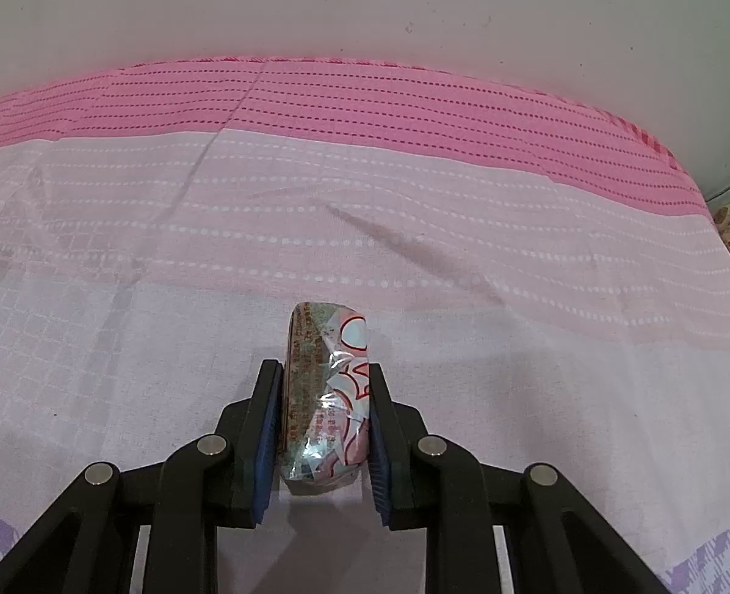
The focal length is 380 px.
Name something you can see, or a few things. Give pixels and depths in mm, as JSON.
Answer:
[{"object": "small pink-and-white wrapped snack", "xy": [327, 395], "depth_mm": 86}, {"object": "pink tablecloth", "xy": [505, 254], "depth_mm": 173}]

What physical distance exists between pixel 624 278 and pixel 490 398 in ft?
0.38

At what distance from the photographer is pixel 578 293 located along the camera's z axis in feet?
0.54

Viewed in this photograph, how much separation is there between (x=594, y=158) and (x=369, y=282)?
0.782ft

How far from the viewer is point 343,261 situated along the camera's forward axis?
16.1 cm

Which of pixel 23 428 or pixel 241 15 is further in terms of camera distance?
pixel 241 15

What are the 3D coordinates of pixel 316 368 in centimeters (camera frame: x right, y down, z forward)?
(-1.2, 1.7, 9.1)

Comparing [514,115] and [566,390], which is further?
[514,115]

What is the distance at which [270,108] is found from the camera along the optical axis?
23.5 centimetres

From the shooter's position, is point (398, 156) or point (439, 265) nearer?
point (439, 265)

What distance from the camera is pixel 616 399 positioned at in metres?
0.13

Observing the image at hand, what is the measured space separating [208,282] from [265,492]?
0.315ft

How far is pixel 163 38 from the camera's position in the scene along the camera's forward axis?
10.32 inches

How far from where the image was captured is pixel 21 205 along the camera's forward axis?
0.15m

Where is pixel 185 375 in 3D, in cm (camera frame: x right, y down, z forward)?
(-6.1, 2.8, 11.9)

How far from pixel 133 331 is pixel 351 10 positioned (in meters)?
0.30

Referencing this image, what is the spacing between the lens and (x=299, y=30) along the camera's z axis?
0.27 metres

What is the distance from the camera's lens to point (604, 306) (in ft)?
0.53
